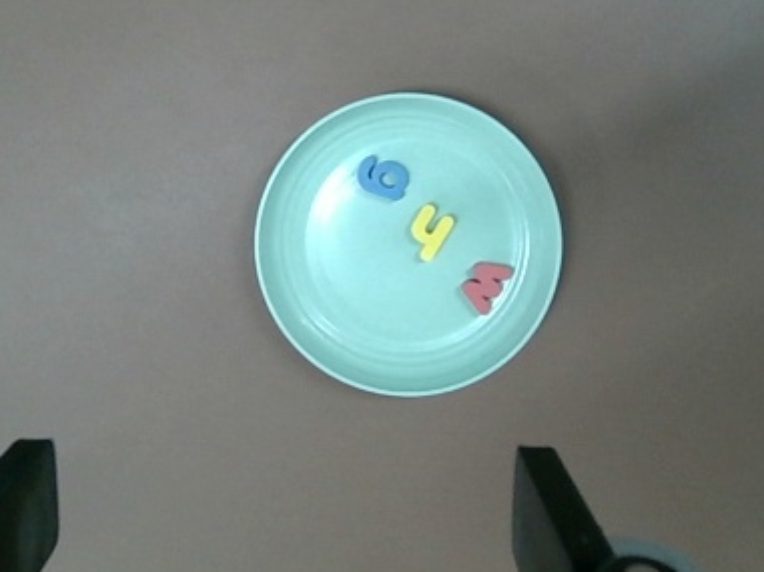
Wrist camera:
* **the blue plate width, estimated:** 19.8 cm
